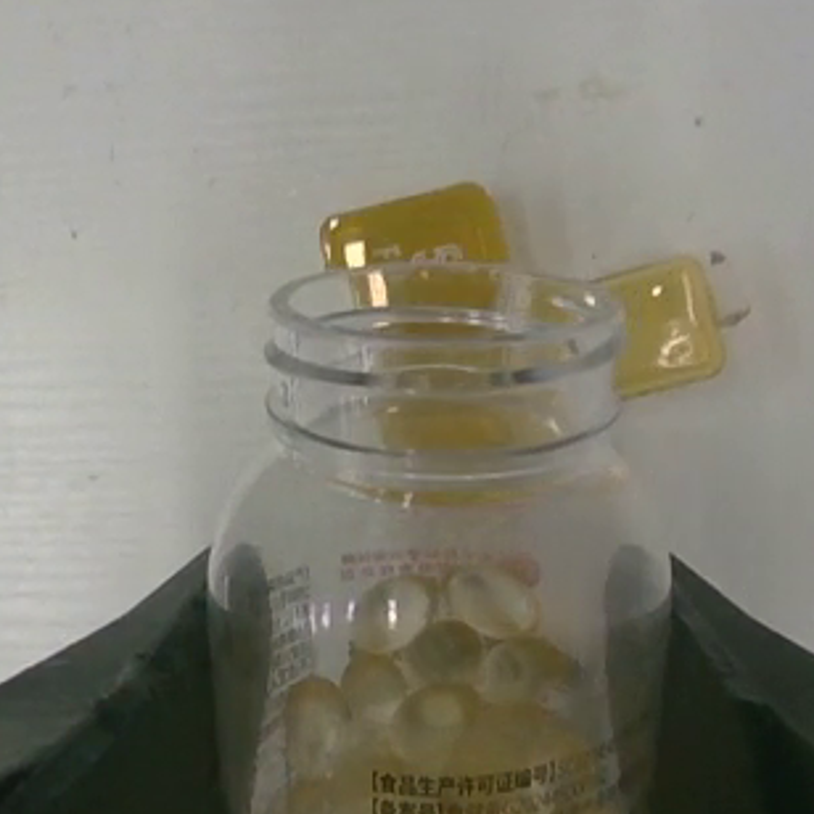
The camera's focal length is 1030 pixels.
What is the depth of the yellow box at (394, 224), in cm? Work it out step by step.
True size ≈ 4.1 cm
Edge pixels: (320, 227), (499, 221)
Size in the image = √((499 - 320)² + (227 - 221)²) = 179 px
Distance from the camera = focal length · true size / size in the image = 1030 · 4.1 / 179 = 23.6 cm
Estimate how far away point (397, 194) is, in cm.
25.9
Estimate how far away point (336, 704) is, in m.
0.099
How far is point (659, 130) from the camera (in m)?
0.262
